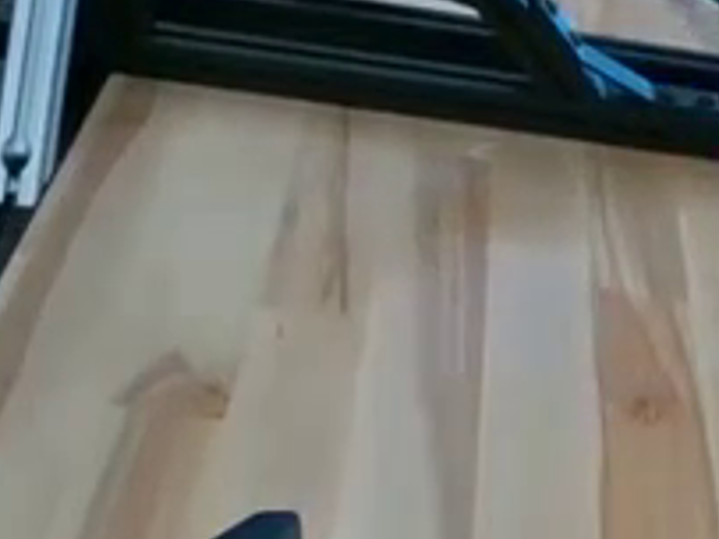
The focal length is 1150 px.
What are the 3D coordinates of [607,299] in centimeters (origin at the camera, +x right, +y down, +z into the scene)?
(10.4, 1.3, 47.7)

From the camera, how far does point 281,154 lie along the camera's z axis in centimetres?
53.9

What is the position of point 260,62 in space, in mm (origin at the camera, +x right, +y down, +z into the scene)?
(-45, -97, 572)

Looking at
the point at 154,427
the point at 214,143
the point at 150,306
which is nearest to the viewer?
the point at 154,427

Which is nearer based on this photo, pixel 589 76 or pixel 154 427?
pixel 154 427

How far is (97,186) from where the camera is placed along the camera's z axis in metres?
0.509

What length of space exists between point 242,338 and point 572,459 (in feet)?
0.431

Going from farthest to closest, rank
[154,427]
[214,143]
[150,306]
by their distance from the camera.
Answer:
[214,143] → [150,306] → [154,427]

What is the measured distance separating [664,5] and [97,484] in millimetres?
461

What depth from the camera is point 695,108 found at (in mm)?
560

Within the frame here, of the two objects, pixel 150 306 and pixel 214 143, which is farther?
pixel 214 143

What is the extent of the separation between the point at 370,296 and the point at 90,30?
192 millimetres

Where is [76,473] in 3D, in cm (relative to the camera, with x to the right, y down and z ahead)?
(-9.2, 6.7, 38.9)

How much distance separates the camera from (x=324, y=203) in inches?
20.18

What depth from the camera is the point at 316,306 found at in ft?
1.511

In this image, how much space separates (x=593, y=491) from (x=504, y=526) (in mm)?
37

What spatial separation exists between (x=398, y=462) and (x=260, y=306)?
0.306 ft

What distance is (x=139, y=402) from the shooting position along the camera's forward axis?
0.416 meters

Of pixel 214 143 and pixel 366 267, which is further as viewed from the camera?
pixel 214 143

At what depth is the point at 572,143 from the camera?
1.851 feet

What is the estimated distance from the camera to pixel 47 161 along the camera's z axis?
505 mm

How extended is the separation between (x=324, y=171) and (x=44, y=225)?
12.2 centimetres

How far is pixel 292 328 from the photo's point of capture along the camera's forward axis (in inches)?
17.73
